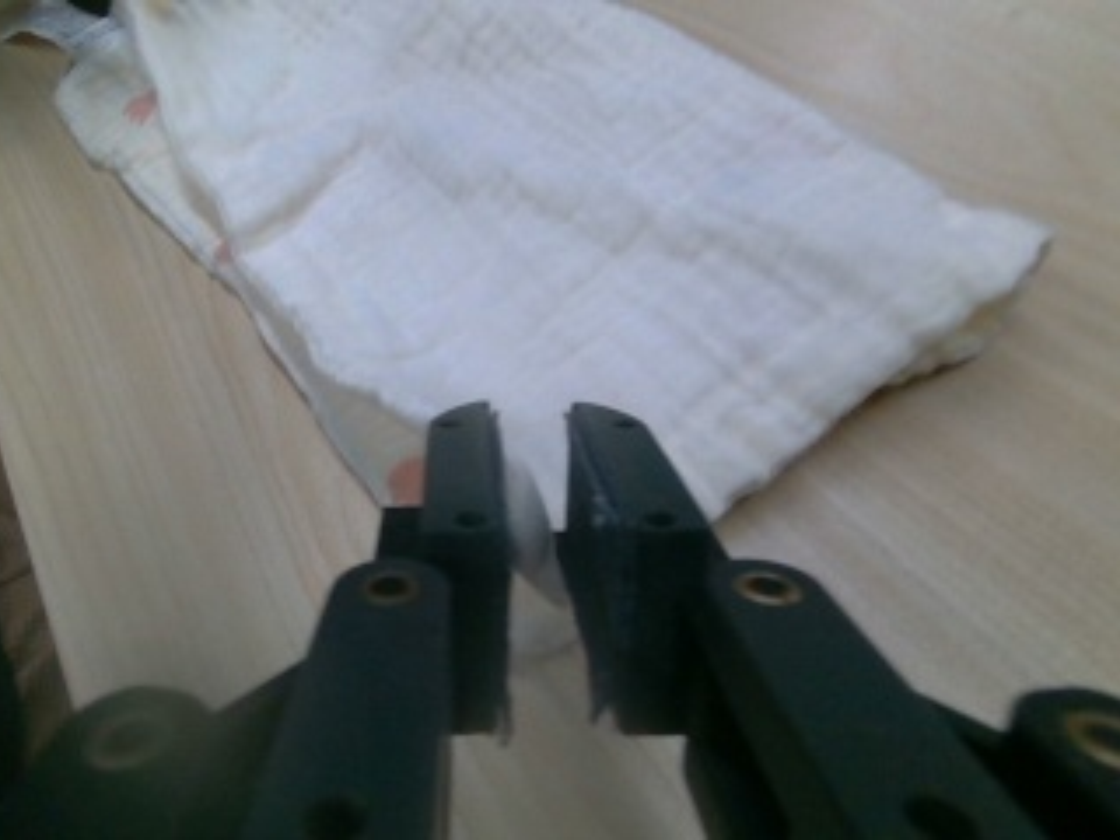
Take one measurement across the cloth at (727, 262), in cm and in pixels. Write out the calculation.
True span ~ 19.1 cm
Edges: (201, 262), (1037, 262)
Span in the image = 1037 - 201 = 836 px
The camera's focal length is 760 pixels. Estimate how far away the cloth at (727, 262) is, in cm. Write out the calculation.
Depth = focal length * true span / span in the image = 760 * 19.1 / 836 = 17.4 cm
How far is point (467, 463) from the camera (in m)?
0.089
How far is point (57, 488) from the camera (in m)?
0.181
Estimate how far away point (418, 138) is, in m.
0.211
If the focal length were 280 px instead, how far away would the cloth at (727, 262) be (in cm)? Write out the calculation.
Depth = focal length * true span / span in the image = 280 * 19.1 / 836 = 6.4 cm
